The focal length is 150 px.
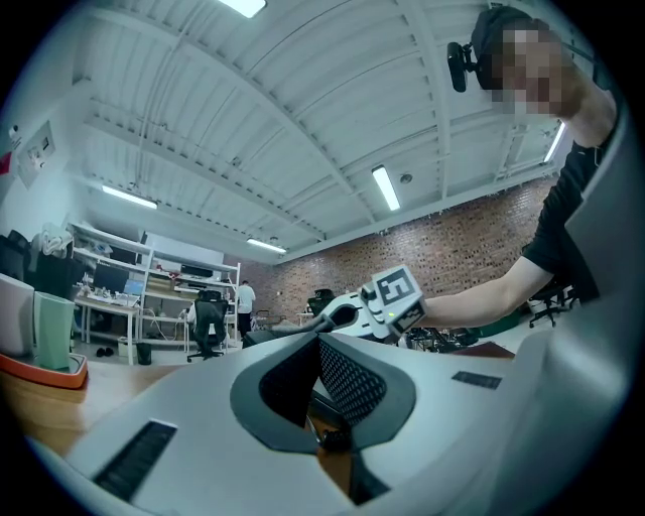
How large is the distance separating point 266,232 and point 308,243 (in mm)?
1338

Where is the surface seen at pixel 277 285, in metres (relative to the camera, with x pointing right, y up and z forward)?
(-1.439, -0.941, 4.898)

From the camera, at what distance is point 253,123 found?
142.8cm

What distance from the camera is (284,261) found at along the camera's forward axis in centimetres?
496.9

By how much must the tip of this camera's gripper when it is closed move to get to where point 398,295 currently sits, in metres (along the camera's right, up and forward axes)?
(0.106, -0.003, 0.097)

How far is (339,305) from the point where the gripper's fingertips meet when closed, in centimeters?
17.4

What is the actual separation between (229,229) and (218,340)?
109.83 inches

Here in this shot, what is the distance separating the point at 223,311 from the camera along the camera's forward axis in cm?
210.7

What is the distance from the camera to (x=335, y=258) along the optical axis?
3983mm

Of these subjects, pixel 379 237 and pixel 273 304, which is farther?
pixel 273 304

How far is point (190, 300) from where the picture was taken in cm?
249.0

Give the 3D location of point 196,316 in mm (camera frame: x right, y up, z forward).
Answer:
(-1843, -881, 1791)

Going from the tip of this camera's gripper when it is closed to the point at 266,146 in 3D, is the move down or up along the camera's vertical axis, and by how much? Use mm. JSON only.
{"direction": "up", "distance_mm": 1602}

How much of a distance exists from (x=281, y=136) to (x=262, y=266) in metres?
4.583

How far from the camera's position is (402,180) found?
8.050 feet

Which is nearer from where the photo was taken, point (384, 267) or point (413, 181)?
point (413, 181)

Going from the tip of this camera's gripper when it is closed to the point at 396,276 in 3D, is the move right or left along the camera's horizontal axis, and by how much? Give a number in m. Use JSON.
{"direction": "right", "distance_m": 0.113}

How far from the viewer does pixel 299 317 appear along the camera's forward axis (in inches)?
159.82

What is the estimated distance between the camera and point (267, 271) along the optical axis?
17.532 feet

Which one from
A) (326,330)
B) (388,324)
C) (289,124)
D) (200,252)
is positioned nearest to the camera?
(388,324)

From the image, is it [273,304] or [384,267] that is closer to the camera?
[384,267]

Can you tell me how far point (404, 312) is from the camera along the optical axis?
0.625 ft

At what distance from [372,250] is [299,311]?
8.441 feet

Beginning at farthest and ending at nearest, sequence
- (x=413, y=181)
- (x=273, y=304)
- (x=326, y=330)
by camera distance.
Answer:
(x=273, y=304) > (x=413, y=181) > (x=326, y=330)

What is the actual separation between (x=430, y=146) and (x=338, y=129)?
147.6 centimetres

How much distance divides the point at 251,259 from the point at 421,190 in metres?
5.045

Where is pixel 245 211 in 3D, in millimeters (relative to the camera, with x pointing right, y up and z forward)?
(-1678, 1030, 3104)
